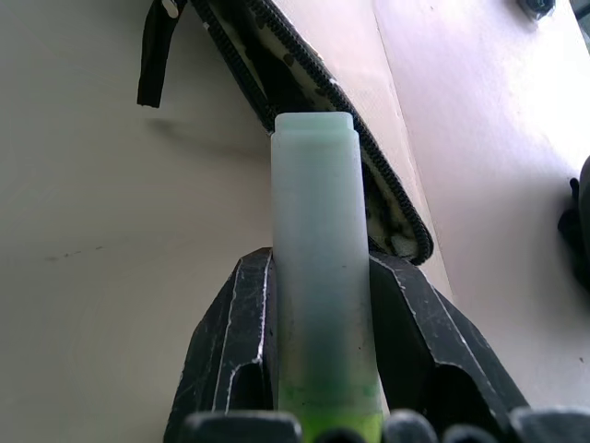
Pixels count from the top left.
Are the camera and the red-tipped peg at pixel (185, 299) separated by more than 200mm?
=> Not in this picture
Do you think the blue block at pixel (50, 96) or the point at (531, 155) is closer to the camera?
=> No blue block in view
Find a highlighter and give the pixel.
=> (317, 286)
